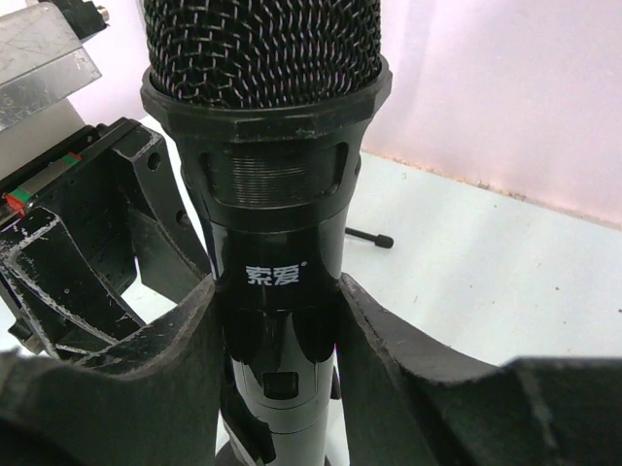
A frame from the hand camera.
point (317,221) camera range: 9.1 centimetres
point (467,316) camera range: 46.0 centimetres
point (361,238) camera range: 55.0 centimetres
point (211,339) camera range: 10.1 centimetres
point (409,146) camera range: 67.6 centimetres
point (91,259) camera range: 17.9 centimetres
